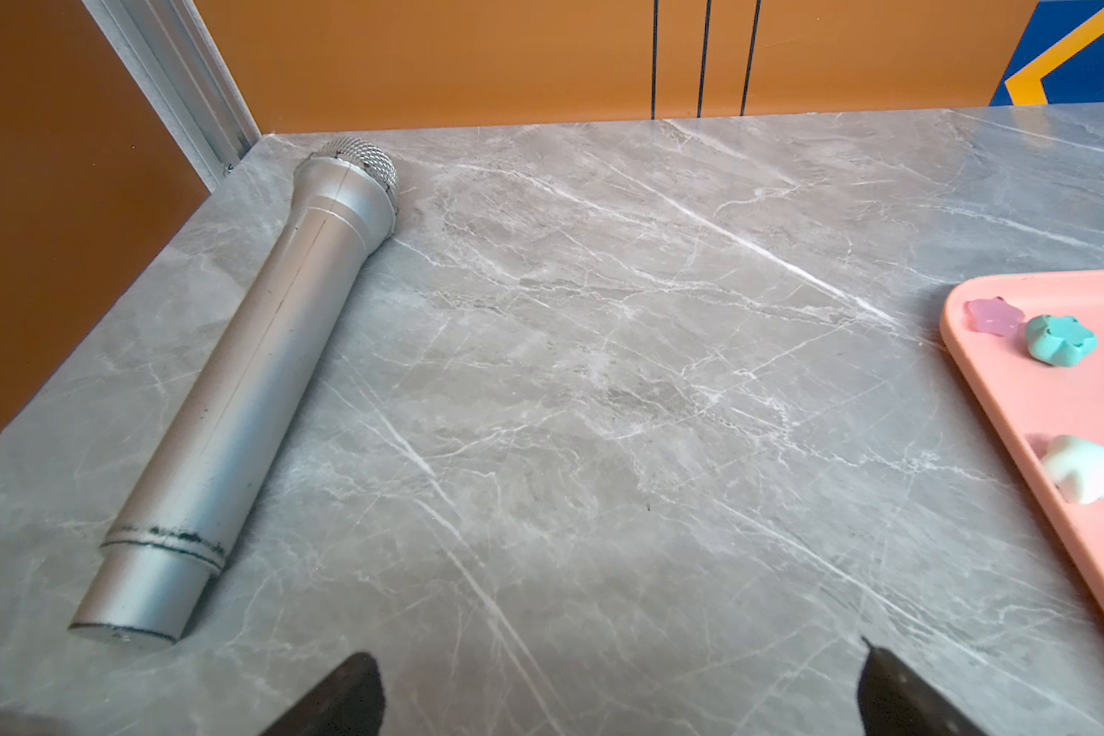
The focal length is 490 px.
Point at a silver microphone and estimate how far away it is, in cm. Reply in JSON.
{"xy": [170, 538], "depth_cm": 14.7}
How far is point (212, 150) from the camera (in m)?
0.375
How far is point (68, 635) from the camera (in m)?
0.153
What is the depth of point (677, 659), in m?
0.147
